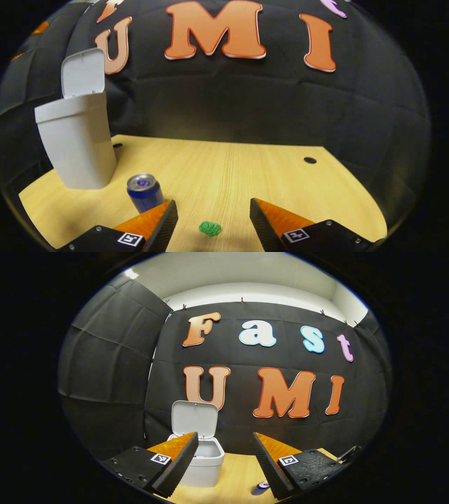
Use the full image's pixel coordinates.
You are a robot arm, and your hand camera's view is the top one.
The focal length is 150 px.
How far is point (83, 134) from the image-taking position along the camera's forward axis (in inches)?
8.73

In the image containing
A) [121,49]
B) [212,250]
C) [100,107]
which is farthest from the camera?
[121,49]

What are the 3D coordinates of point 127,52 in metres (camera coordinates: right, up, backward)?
(-0.394, 0.374, -0.449)

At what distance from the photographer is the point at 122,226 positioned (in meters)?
0.065

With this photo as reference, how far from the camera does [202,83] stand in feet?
1.665

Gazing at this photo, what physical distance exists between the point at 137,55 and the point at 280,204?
29.54 inches

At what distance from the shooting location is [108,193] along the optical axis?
0.842ft

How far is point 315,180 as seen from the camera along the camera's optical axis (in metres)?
0.357

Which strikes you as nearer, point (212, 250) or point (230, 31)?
point (212, 250)

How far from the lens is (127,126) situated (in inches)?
24.80

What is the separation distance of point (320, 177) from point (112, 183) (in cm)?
63.1

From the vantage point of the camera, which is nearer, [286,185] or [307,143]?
[286,185]

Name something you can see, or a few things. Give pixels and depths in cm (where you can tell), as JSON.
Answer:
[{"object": "green crumpled paper", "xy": [210, 228], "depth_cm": 21.0}, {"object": "blue pop can", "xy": [144, 192], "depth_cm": 18.2}, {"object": "wooden desk", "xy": [235, 170], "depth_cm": 42.9}, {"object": "grey bin", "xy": [77, 149]}]

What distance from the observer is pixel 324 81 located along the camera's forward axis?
1.458ft

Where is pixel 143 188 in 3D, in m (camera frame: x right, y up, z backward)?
(-0.125, -0.110, -0.185)

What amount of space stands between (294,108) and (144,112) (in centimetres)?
62.2

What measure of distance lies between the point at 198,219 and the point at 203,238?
0.052 m

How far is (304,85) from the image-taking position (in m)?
0.467
